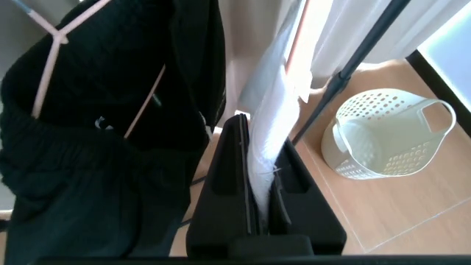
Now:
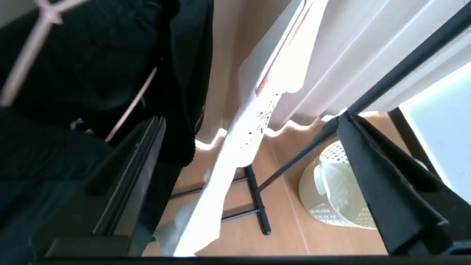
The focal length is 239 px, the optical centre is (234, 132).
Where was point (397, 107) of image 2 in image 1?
[415, 50]
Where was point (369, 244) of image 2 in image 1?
[399, 191]
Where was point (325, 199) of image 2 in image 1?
[348, 155]
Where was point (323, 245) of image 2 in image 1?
[354, 200]
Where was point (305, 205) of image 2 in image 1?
[331, 165]
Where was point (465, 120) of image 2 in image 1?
out of view
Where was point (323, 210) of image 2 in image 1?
[348, 166]
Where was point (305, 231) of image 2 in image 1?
[334, 190]
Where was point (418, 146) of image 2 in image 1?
[444, 86]
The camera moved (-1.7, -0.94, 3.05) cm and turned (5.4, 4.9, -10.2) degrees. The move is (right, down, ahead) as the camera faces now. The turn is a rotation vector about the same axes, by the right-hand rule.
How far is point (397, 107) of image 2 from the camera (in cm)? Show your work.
In image 1: (415, 50)
Lens distortion: small
Without the rotation = (415, 50) rotated by (-5.4, -4.9, 10.2) degrees = (390, 107)
Parallax in x = 390 - 397 = -7 px, too small to triangulate
Depth by eye ~ 139.2 cm
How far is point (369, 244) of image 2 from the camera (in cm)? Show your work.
In image 1: (399, 191)
Lens distortion: small
Without the rotation = (399, 191) rotated by (-5.4, -4.9, 10.2) degrees = (361, 238)
Parallax in x = 361 - 369 = -8 px, too small to triangulate
Depth by eye ~ 118.1 cm
